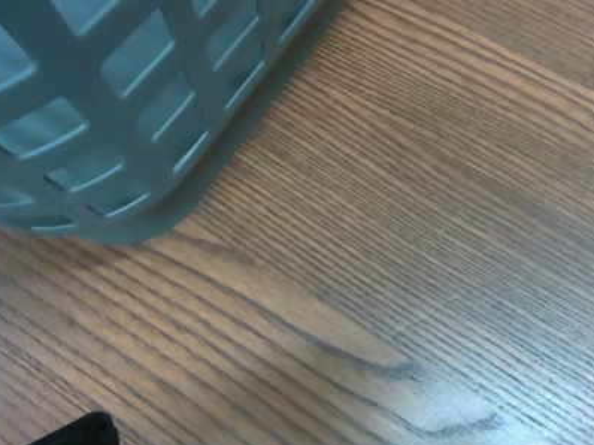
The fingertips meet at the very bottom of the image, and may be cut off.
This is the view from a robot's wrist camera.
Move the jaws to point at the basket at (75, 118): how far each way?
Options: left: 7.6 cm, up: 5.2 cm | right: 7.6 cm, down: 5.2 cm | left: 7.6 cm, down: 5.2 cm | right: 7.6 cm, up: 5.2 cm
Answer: left: 7.6 cm, up: 5.2 cm
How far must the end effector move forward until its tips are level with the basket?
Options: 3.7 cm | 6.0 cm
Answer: 6.0 cm
